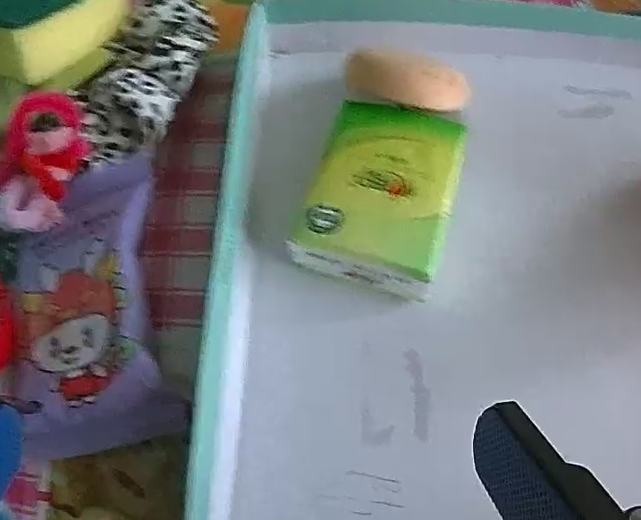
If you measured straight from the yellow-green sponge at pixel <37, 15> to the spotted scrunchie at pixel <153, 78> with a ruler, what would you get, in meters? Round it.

The distance is about 0.05 m.

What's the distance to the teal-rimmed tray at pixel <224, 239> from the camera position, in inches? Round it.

Depth: 7 in.

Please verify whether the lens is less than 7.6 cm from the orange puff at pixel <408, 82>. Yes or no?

No.

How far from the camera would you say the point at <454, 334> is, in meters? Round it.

That's 0.18 m.

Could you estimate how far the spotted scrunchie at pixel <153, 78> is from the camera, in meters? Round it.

I'd say 0.19 m.

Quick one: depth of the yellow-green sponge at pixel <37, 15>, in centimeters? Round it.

The depth is 17 cm.

